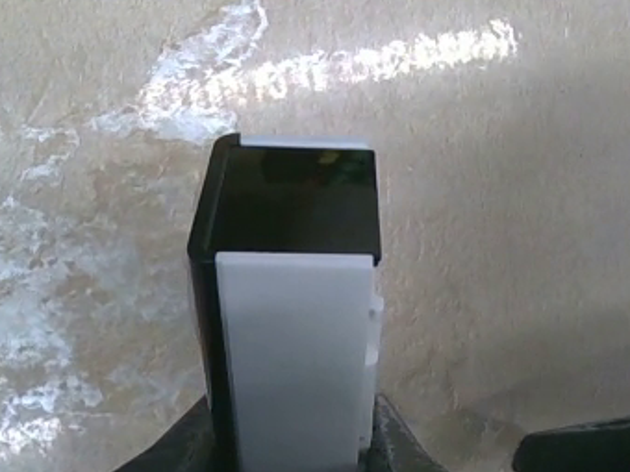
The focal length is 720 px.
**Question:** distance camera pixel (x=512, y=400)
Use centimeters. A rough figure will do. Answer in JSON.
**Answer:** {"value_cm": 20}

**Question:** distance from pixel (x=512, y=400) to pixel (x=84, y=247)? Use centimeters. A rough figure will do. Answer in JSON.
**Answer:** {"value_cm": 12}

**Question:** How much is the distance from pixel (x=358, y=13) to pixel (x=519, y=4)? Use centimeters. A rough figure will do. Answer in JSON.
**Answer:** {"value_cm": 4}

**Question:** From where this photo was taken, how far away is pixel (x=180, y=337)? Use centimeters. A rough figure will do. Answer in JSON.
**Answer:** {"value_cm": 18}

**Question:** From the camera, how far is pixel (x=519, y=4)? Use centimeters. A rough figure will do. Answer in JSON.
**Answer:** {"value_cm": 19}

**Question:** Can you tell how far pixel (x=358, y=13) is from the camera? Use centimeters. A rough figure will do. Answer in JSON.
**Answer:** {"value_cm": 18}

